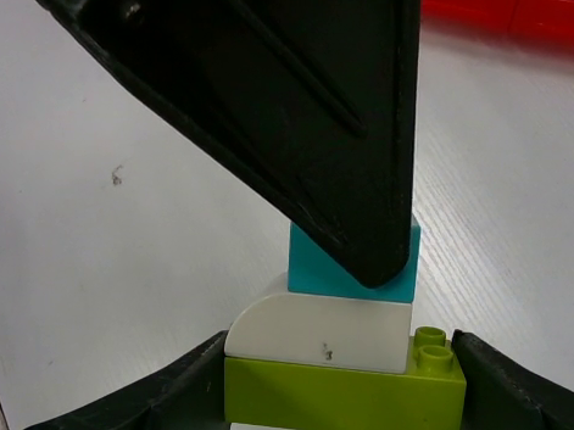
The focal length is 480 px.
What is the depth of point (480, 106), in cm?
36.4
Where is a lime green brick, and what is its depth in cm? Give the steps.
Pixel: (413, 407)
Edges: (226, 365), (465, 389)
Apparent size = sqrt((465 - 226)**2 + (389 - 365)**2) = 240 px
True size ~ 6.1 cm
Depth = focal length * true size / apparent size = 480 * 6.1 / 240 = 12.2 cm
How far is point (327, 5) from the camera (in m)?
0.081
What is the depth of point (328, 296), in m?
0.118
